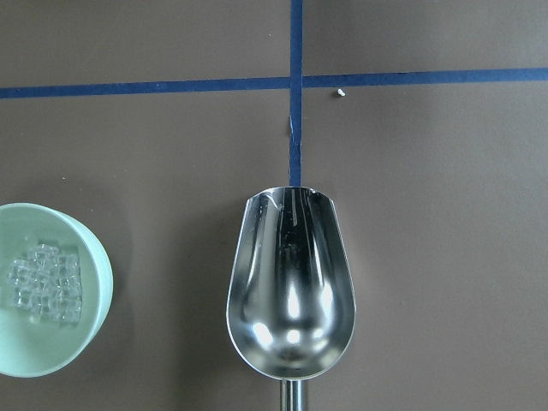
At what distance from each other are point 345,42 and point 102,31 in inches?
8.63

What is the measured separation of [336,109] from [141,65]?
0.584ft

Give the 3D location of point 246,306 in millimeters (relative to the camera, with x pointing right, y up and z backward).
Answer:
(-23, -80, -311)

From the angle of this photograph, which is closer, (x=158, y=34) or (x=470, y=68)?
(x=470, y=68)

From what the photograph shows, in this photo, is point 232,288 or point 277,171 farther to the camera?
point 277,171

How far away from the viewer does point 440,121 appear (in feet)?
1.06

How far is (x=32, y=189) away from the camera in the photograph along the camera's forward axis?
0.37 meters

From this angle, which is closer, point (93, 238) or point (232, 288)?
point (232, 288)

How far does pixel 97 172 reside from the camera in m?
0.36

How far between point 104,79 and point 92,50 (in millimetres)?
29

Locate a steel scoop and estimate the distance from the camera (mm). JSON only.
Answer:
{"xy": [291, 290], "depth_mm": 314}

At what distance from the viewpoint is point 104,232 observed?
0.36 meters

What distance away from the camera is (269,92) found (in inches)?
13.45

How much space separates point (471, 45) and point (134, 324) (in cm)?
37.3

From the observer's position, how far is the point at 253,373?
0.34 m

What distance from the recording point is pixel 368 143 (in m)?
0.33

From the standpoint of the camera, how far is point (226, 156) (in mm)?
346

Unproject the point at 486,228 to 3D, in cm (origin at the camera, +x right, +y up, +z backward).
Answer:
(17.1, -1.9, -32.0)
